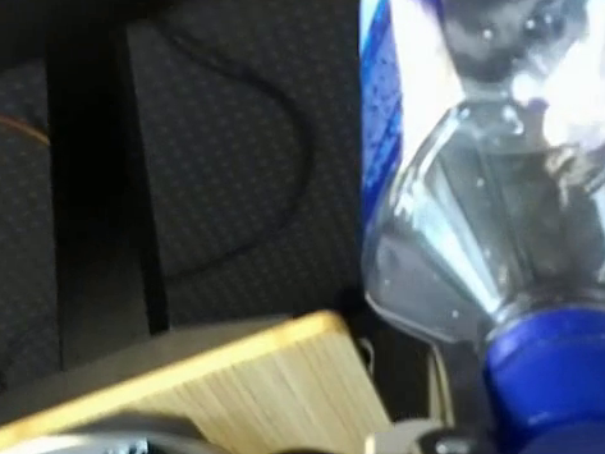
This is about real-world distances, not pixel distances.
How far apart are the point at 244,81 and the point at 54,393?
0.763 metres

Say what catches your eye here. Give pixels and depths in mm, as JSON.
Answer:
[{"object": "blue cap", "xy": [578, 416], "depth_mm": 137}]

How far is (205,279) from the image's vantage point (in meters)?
1.665

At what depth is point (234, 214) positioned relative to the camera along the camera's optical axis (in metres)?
1.576

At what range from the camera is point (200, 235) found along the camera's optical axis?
5.221ft

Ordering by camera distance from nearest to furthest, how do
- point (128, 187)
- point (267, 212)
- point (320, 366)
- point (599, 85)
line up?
point (599, 85)
point (320, 366)
point (128, 187)
point (267, 212)

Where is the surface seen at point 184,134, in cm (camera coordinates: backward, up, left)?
(-144.3, 13.4, 17.1)

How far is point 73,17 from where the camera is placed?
112.5 cm

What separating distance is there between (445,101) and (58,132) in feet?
2.836

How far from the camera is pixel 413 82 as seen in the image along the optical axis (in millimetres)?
183

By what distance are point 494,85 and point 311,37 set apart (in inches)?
47.84

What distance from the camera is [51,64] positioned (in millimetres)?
1075

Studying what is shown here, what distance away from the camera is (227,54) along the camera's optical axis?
1.358 m

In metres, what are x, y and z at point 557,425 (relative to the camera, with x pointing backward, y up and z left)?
(-0.138, -0.030, -0.039)

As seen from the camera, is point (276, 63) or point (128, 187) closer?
point (128, 187)

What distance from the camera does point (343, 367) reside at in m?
0.687

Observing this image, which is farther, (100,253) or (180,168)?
(180,168)

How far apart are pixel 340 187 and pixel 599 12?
4.559 feet
